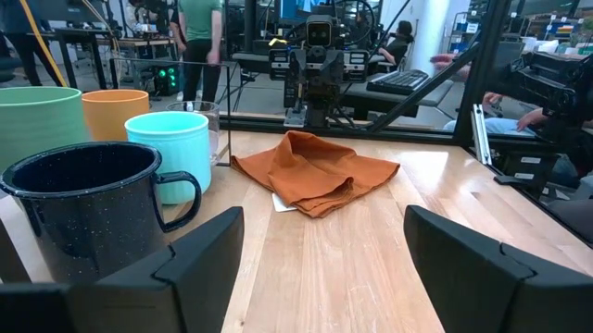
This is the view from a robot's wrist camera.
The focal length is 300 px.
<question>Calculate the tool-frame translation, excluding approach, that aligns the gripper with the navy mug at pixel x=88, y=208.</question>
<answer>left: 14.8 centimeters; down: 3.6 centimeters</answer>
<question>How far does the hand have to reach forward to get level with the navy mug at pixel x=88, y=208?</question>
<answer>7.8 centimeters</answer>
